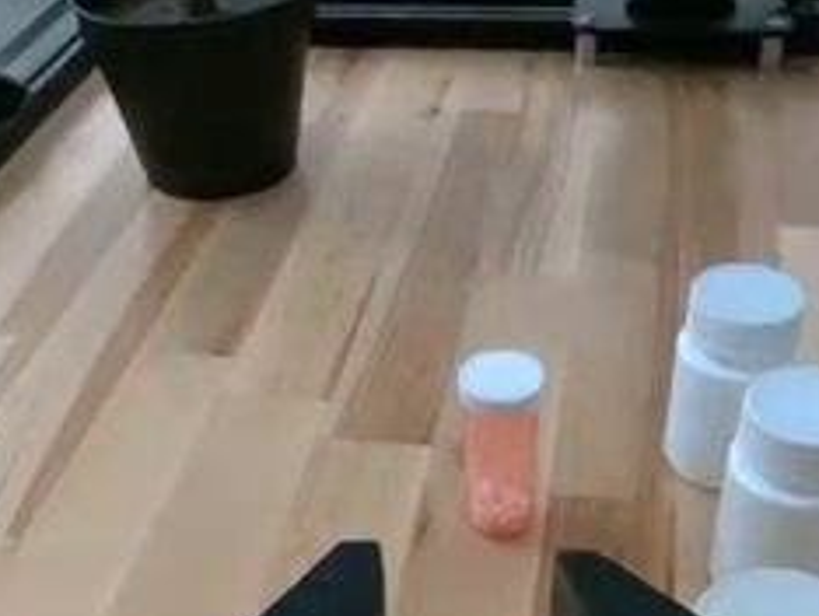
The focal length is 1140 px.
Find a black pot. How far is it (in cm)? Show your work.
Location: (204, 71)
Edge pixels: (103, 70), (302, 70)
Apparent span = 302 - 103 = 199 px
Physical span ≈ 9.5 cm
Depth = focal length × physical span / apparent span = 1140 × 9.5 / 199 = 54.4 cm
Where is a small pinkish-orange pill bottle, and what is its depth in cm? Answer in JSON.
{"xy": [498, 379], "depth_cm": 34.9}
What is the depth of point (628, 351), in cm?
45.5
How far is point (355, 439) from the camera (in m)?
0.42
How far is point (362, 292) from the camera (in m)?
0.50
